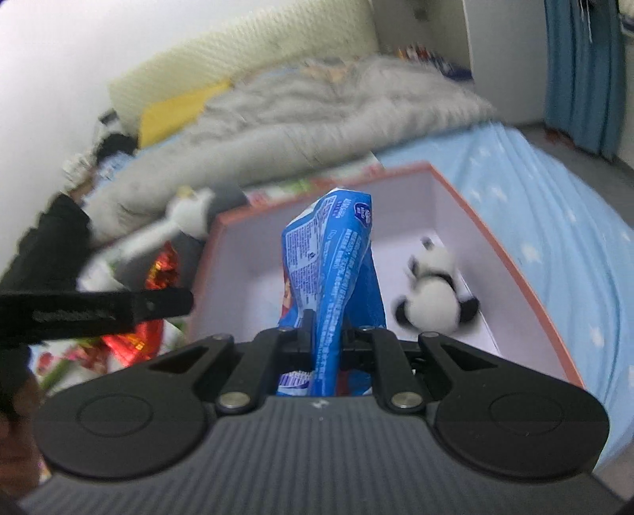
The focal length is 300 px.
- How far is the small panda plush @ <432, 297> from where the picture was taken?
- 29.3 centimetres.
- Between the spot at pixel <258, 437> and the blue plastic packet @ <329, 262>, how much farther out is the latter?
- 9.4 centimetres.
- Which object has the greater depth, the spot at pixel <133, 79> or the spot at pixel <119, 282>?
- The spot at pixel <133, 79>.
- Less than 70 centimetres from the camera: is that where the spot at pixel <204, 74> is?
- Nope.
- At what distance from the camera does the spot at pixel <369, 314> appear?
- 15.4 centimetres.
